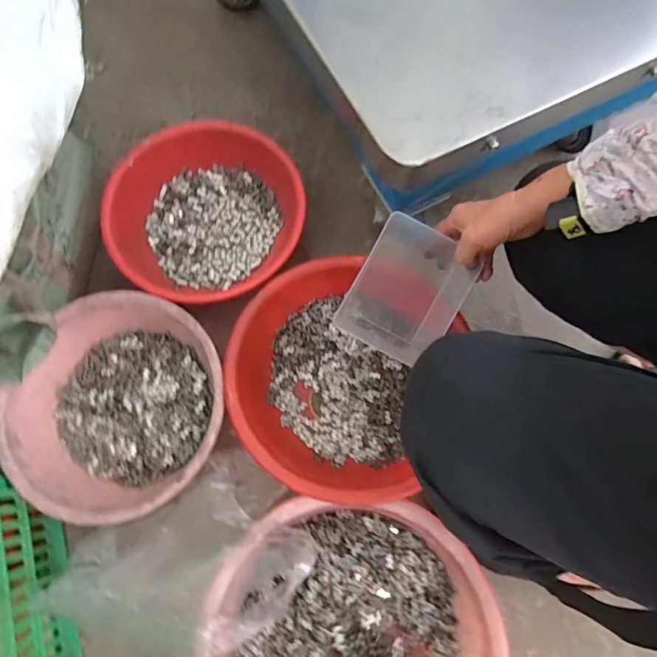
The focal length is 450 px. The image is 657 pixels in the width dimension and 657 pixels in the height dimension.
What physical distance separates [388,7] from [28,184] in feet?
2.593

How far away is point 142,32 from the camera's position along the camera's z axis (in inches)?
36.25

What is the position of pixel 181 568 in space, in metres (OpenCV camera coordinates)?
(-0.169, 0.275, 0.521)

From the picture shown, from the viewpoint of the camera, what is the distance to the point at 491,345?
36.0 centimetres

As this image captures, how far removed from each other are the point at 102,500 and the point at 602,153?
708 millimetres

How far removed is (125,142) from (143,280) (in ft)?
1.062

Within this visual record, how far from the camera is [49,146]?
46.9cm

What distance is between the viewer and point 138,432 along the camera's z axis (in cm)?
66.7

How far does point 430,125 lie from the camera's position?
0.521m

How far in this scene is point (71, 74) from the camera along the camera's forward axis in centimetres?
54.1

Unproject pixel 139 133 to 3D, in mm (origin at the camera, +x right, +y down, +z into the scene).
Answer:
(-343, -354, 827)

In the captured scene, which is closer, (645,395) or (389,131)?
(645,395)

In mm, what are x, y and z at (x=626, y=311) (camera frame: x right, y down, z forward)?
(358, -21, 545)

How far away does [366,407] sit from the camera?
67.8 centimetres

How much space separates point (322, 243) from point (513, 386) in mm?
538

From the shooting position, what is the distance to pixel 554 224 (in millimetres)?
419

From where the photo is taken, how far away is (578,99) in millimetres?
554

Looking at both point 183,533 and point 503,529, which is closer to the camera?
point 503,529

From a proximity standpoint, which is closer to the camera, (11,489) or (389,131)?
(389,131)

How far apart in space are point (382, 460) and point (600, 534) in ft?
1.171

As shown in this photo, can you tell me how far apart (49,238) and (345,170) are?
47.6 cm

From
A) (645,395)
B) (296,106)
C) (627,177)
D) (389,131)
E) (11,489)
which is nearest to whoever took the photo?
(645,395)

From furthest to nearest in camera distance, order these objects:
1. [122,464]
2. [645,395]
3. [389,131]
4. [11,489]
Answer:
1. [122,464]
2. [11,489]
3. [389,131]
4. [645,395]
